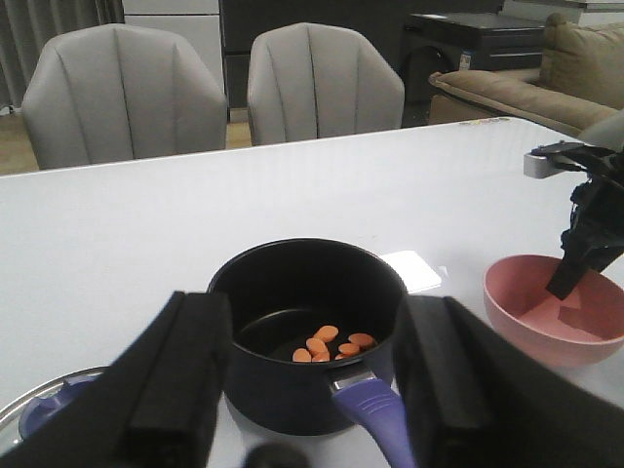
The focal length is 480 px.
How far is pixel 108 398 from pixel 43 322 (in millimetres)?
490

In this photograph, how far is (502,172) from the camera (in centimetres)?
86.6

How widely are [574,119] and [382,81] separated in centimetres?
57.4

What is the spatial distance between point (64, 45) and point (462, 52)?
1.553 metres

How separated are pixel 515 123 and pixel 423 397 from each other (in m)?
1.150

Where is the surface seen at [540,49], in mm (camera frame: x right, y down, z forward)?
(957, -685, 2025)

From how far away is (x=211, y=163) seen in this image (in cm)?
87.4

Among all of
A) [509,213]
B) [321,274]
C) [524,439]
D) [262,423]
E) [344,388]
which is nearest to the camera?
[524,439]

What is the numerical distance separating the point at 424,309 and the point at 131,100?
4.321 feet

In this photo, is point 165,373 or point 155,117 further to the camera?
point 155,117

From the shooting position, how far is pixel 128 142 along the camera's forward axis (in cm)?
130.3

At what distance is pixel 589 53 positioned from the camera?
1805 millimetres

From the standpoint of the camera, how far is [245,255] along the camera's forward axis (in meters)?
0.451

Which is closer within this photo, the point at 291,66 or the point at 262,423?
the point at 262,423

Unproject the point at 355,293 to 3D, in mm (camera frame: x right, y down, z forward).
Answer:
(42, 80, 469)

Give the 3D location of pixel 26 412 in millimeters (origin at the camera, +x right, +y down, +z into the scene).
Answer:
(-229, 161, 386)

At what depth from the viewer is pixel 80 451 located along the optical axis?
66mm

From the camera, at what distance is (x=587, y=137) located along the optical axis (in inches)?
39.72

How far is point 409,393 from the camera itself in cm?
9.6

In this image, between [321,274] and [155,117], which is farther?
[155,117]

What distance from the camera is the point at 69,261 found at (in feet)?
1.930

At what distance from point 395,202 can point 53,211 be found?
1.674 ft

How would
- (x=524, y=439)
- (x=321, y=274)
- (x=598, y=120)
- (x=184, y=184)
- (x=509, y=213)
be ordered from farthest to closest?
(x=598, y=120), (x=184, y=184), (x=509, y=213), (x=321, y=274), (x=524, y=439)
